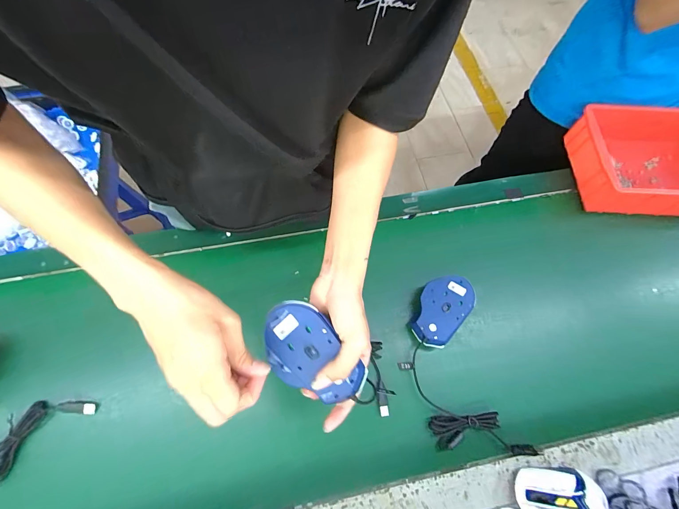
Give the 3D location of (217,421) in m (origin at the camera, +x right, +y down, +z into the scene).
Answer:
(-0.104, 0.142, 0.259)

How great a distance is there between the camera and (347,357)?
0.301m

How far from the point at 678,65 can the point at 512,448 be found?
0.684 m

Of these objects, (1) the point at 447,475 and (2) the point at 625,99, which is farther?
(2) the point at 625,99

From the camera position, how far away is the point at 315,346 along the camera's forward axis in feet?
1.041

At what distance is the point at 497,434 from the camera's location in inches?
16.95

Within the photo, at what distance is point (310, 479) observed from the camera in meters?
0.490

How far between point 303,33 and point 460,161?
4.954 feet

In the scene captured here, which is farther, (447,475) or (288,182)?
(447,475)

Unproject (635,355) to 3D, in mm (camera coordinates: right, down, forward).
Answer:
(488, 167, 504)

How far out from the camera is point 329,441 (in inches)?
20.36

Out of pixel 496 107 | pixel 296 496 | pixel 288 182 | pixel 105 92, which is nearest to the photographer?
pixel 105 92

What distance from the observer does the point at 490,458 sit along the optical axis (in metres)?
0.422

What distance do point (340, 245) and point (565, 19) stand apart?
2.771m

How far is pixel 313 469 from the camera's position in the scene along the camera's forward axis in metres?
0.497

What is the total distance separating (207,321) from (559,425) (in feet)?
1.671

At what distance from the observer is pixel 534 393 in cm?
46.4

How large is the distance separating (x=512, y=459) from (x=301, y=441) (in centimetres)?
32.1

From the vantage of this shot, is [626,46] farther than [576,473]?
Yes

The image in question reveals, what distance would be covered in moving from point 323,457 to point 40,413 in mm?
419

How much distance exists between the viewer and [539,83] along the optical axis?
0.666 metres

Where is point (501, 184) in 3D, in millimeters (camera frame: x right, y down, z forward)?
(322, -140, 609)

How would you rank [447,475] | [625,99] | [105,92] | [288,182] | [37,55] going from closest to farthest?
[37,55] < [105,92] < [288,182] < [447,475] < [625,99]
